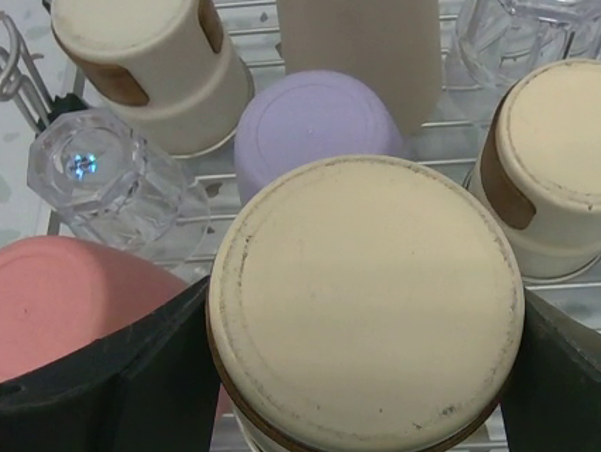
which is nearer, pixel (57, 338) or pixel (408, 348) pixel (408, 348)
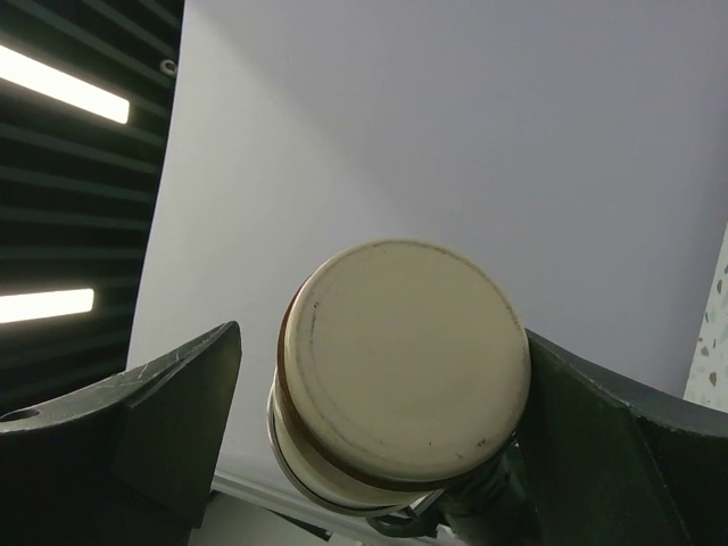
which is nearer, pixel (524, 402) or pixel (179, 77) pixel (524, 402)
